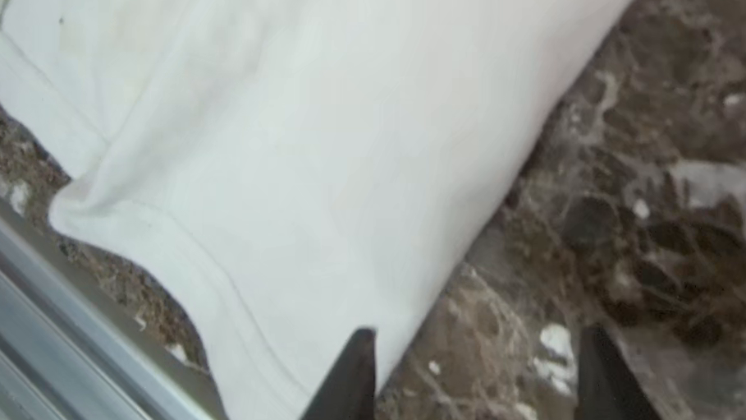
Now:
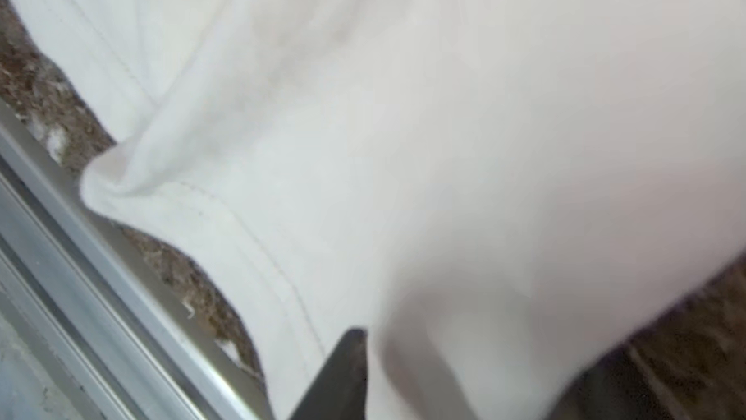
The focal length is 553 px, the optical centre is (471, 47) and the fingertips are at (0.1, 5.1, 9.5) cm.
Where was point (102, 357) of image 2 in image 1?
[61, 392]
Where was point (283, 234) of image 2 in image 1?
[217, 231]
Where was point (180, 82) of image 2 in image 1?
[129, 119]
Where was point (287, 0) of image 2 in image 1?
[210, 44]
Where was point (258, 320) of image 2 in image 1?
[200, 310]
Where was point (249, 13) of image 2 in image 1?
[182, 57]
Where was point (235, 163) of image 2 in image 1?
[176, 176]
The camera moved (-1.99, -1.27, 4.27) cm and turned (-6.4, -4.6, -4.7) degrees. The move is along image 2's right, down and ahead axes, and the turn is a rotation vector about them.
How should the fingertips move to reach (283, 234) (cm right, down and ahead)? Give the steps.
In image 1: (217, 231)
Lens distortion: small
Corrected for the turn = (217, 231) rotated by (6.4, 4.6, 4.7) degrees = (264, 142)
Shift in y = 142 − 234 = -92 px
Pixels from centre = 142 − 47 = 95 px
Depth = (focal length × move down − pixels from centre × move ahead) / shift = (553 × (-1.27) − 95 × 4.27) / (-92) = (-702.31 − 405.65) / (-92) = -1107.96 / (-92) = 12.0 cm
Right of the camera ≈ -4.1 cm
Down from the camera ≈ 3.8 cm
From the fingertips = (right, down, depth) − fingertips = (-4.1, 3.8, 12.0) − (0.1, 5.1, 9.5) = (-4.2, -1.3, 2.5) cm
Would closing now pinch that exact spot? no
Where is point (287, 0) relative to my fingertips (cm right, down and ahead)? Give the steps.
In image 1: (210, 44)
Lens distortion: small
Corrected for the turn = (210, 44) rotated by (6.4, 4.6, 4.7) degrees = (264, -36)
Shift in y = -36 − 0 = -36 px
Pixels from centre = -36 − 47 = -83 px
Depth = (focal length × move down − pixels from centre × move ahead) / shift = (553 × (-1.27) − (-83) × 4.27) / (-36) = (-702.31 − (-354.41)) / (-36) = -347.9 / (-36) = 9.7 cm
Right of the camera = (x − centre x) × depth / focal length = (287 − 471) × 9.7 / 553 = -3.2 cm
Down from the camera = (y − centre y) × depth / focal length = (0 − 47) × 9.7 / 553 = -0.8 cm
From the fingertips = (right, down, depth) − fingertips = (-3.2, -0.8, 9.7) − (0.1, 5.1, 9.5) = (-3.3, -5.9, 0.2) cm
Would closing now pinch that exact spot? no
